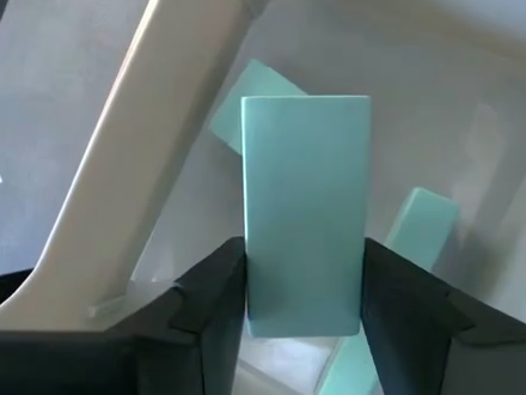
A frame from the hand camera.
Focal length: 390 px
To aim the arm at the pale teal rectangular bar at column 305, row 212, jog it 0.1cm left and 1.8cm up.
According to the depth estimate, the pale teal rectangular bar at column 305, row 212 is 9.4cm from the camera.
